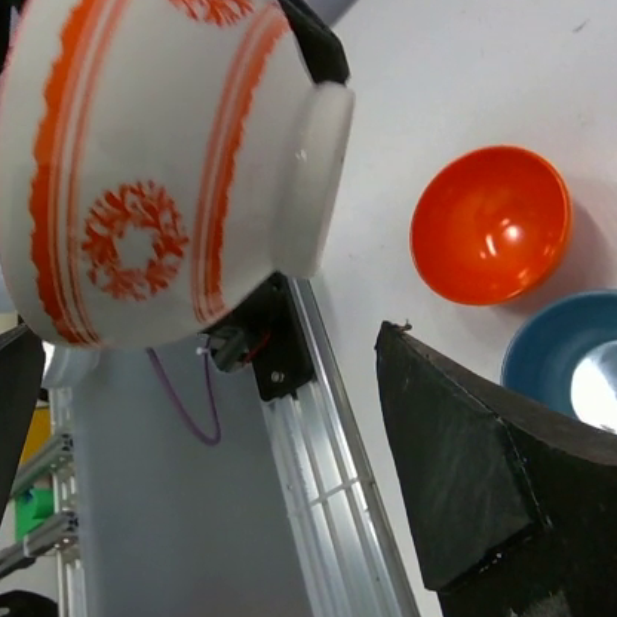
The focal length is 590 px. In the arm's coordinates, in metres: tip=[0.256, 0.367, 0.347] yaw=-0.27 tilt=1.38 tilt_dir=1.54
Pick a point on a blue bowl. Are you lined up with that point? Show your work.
Blue bowl: pixel (604, 356)
Where the gripper would land if lowered straight down: (207, 337)
Offset right in the picture ≈ -0.012 m (measured in the arm's xy plane; from this camera angle, the point appears right of the landing spot)
Offset up in the picture ≈ 0.047 m (measured in the arm's xy plane; from this camera angle, the point appears below the landing spot)
Picture right, in the arm's axes = (cos(yaw), sin(yaw)) = (cos(-0.27), sin(-0.27)) = (0.964, -0.267)
Picture up, in the arm's axes = (-sin(yaw), cos(yaw)) = (0.267, 0.964)
Move = offset right × picture right + offset up × picture up = -0.012 × (0.964, -0.267) + 0.047 × (0.267, 0.964) = (0.001, 0.049) m
New position = tip + move = (0.256, 0.367) + (0.001, 0.049) = (0.257, 0.416) m
Length of the move = √(0.001² + 0.049²) = 0.049 m
Lined up (within 0.02 m)? 0.049 ≥ 0.02, so no
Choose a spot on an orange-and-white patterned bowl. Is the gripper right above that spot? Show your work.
Orange-and-white patterned bowl: pixel (172, 143)
Where the gripper would land if lowered straight down: (207, 337)
Offset right in the picture ≈ 0.037 m (measured in the arm's xy plane; from this camera angle, the point appears left of the landing spot)
Offset up in the picture ≈ 0.023 m
Picture right, in the arm's axes = (cos(yaw), sin(yaw)) = (cos(-0.27), sin(-0.27)) = (0.964, -0.267)
Picture up, in the arm's axes = (-sin(yaw), cos(yaw)) = (0.267, 0.964)
Move = offset right × picture right + offset up × picture up = 0.037 × (0.964, -0.267) + 0.023 × (0.267, 0.964) = (0.042, 0.012) m
New position = tip + move = (0.256, 0.367) + (0.042, 0.012) = (0.298, 0.379) m
Length of the move = √(0.042² + 0.012²) = 0.044 m
Lined up (within 0.02 m)? 0.044 ≥ 0.02, so no
